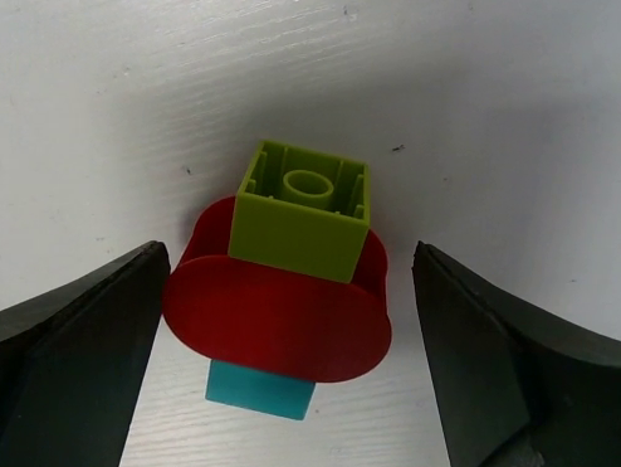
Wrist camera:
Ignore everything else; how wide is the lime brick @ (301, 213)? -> The lime brick @ (301, 213): about 3.1 cm.
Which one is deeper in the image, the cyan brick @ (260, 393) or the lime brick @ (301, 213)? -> The cyan brick, I'd say.
